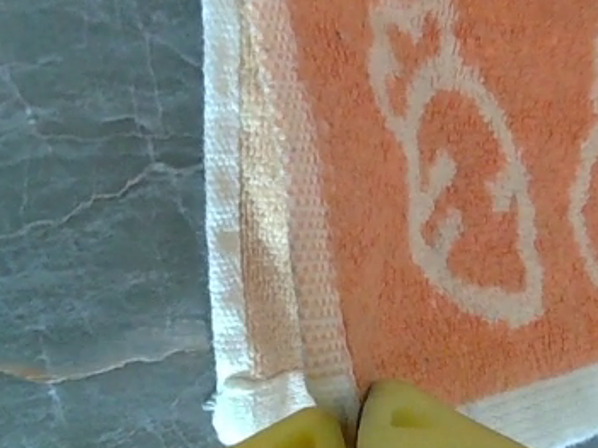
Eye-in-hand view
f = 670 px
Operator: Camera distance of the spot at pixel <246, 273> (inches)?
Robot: 5 in.
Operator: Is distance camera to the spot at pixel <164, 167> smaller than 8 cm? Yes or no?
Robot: No.
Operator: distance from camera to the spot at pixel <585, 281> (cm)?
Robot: 14 cm.
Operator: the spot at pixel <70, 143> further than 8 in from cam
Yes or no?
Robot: No.
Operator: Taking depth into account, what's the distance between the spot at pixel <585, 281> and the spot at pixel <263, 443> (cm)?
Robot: 9 cm.
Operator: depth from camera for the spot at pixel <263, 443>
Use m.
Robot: 0.08 m.
